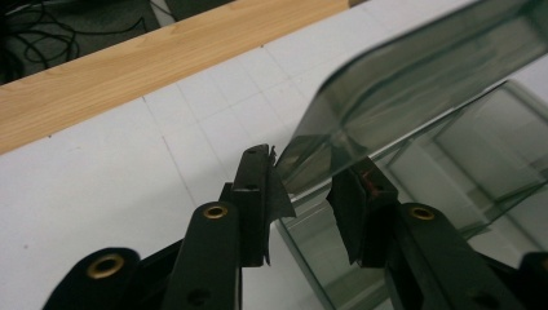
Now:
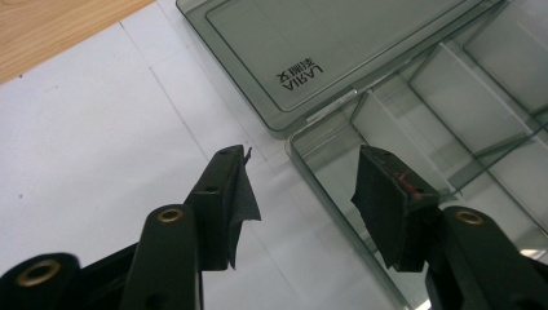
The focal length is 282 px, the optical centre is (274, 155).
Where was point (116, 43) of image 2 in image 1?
[137, 113]
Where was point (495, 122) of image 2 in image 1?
[460, 207]
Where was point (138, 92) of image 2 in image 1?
[150, 157]
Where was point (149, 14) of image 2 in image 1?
[168, 92]
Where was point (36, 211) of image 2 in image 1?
[37, 262]
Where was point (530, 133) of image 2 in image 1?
[488, 221]
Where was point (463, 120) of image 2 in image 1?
[435, 203]
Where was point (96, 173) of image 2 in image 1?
[100, 229]
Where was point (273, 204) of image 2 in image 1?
[261, 271]
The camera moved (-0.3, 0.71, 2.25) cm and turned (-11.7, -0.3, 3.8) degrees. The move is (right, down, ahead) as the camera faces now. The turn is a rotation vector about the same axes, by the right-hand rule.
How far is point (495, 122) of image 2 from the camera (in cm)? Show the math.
In image 1: (460, 207)
Lens distortion: small
With the camera's turn undone = (460, 207) rotated by (11.7, 0.3, -3.8) degrees = (461, 137)
Parallax in x = 461 − 495 = -34 px
Pixels from centre = 461 − 274 = 187 px
Depth = (focal length × move right − pixels from centre × move ahead) / parallax = (282 × (-0.3) − 187 × 2.25) / (-34) = (-84.6 − 420.75) / (-34) = -505.35 / (-34) = 14.9 cm
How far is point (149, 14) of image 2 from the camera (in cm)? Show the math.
In image 1: (168, 92)
Lens distortion: small
With the camera's turn undone = (168, 92) rotated by (11.7, 0.3, -3.8) degrees = (156, 36)
Parallax in y = 36 − 14 = 22 px
Pixels from centre = 36 − 155 = -119 px
Depth = (focal length × move down − pixels from centre × move ahead) / parallax = (282 × 0.71 − (-119) × 2.25) / 22 = (200.22 − (-267.75)) / 22 = 467.97 / 22 = 21.3 cm
